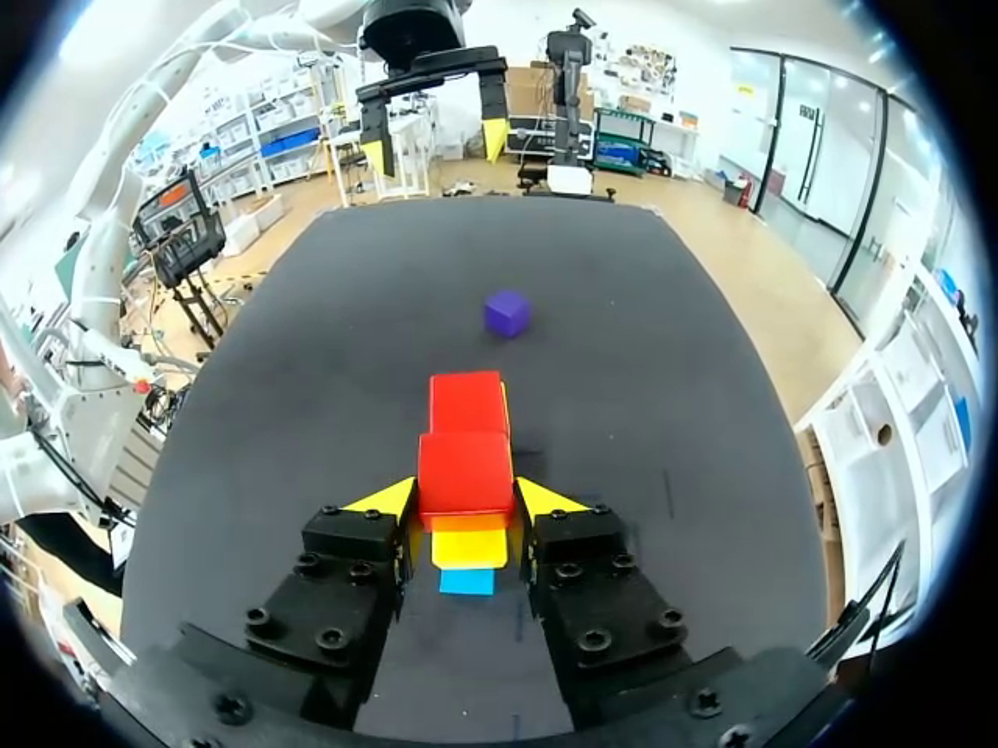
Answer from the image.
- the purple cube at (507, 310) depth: 30.1 cm
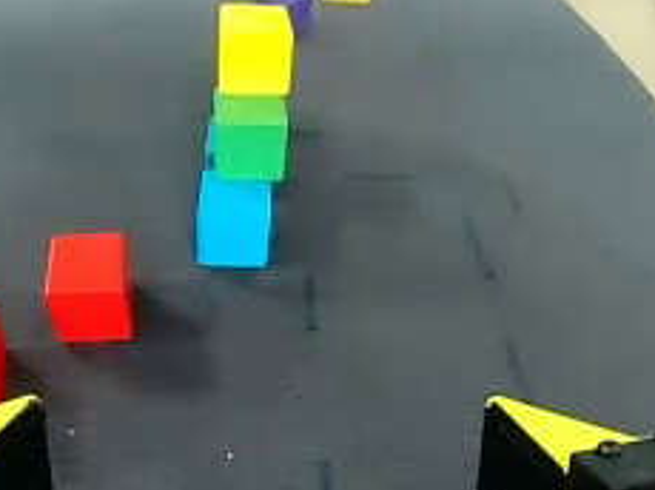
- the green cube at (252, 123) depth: 24.1 cm
